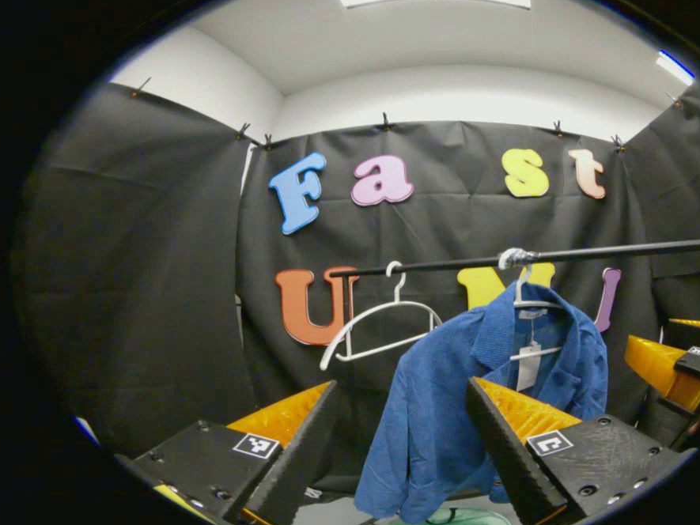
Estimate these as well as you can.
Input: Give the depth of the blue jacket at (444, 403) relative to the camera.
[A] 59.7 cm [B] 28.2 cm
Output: [B]
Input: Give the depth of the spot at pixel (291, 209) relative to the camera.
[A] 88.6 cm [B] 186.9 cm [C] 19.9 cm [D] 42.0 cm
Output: [A]
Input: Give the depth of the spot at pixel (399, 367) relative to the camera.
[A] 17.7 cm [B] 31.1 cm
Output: [B]
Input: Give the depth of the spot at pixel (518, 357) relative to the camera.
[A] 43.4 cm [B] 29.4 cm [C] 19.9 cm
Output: [B]
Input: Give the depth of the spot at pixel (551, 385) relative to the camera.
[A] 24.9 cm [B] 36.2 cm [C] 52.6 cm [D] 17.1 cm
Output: [A]
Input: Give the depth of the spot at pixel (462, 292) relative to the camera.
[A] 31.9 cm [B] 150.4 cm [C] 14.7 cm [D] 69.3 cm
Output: [D]
